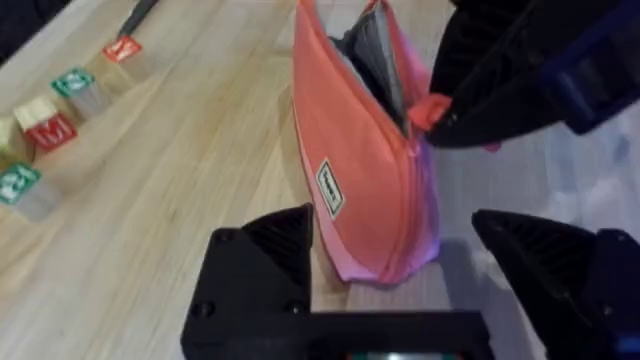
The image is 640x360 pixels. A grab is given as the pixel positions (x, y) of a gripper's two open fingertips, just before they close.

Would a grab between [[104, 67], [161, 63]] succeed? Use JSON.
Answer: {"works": true}

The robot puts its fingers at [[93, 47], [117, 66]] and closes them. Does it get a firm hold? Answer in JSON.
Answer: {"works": false, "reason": "finger_hits_object"}

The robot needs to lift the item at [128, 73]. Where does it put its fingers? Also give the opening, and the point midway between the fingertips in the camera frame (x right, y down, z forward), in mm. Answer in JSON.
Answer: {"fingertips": [[109, 81], [156, 54]], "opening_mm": 54, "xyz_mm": [-185, -118, 368]}

